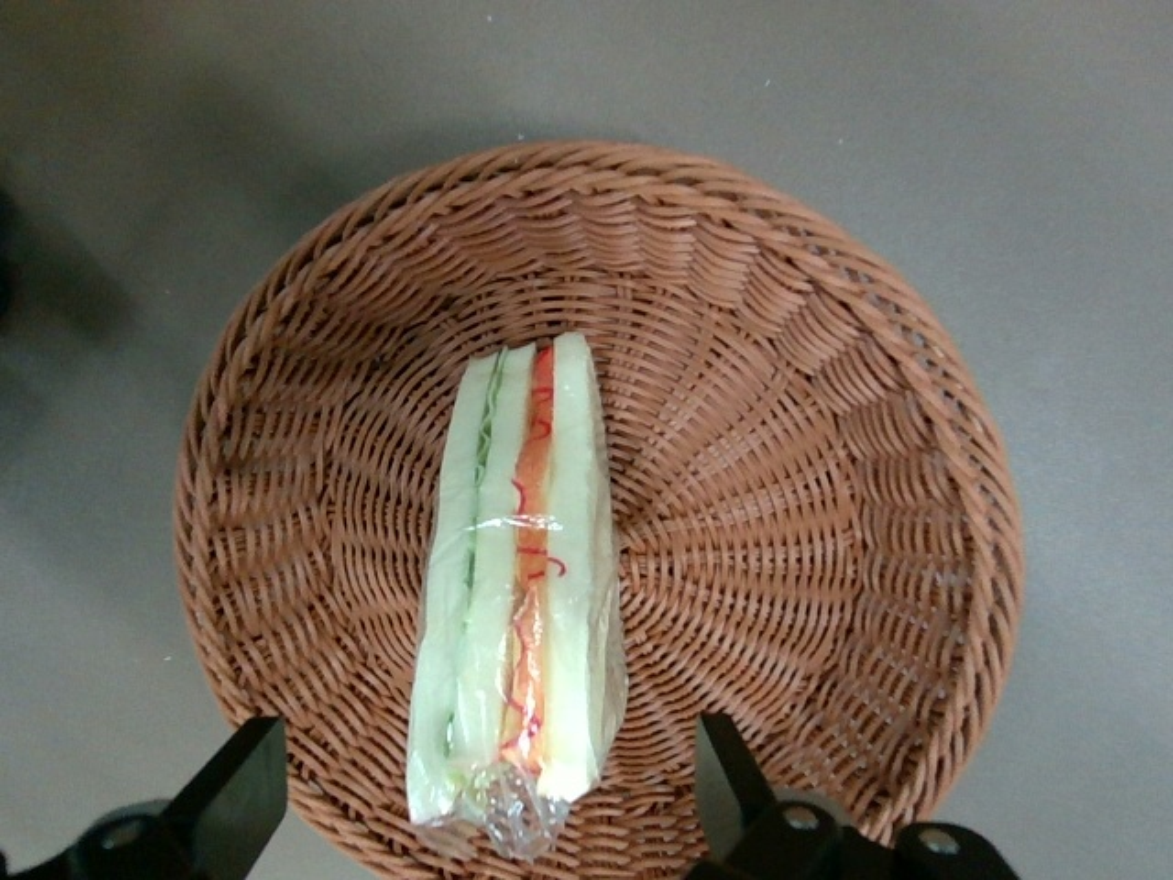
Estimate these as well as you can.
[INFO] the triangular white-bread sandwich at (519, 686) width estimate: 5.8 cm
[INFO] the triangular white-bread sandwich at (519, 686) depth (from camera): 18.6 cm
